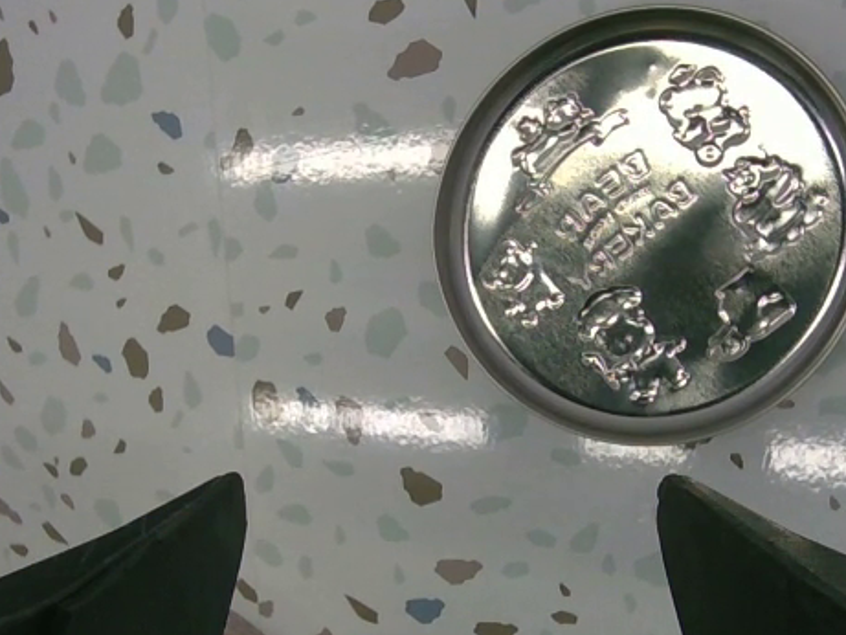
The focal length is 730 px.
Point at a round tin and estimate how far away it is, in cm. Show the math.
Location: (656, 211)
Opposite edges: (499, 382), (813, 68)
Size in pixels = √((813 − 499)² + (382 − 68)²) = 444 px
True size ≈ 13.8 cm
Depth = focal length × true size ÷ size in pixels = 730 × 13.8 ÷ 444 = 22.7 cm
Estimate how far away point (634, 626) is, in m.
0.281
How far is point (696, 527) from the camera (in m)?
0.125
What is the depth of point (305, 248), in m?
0.287
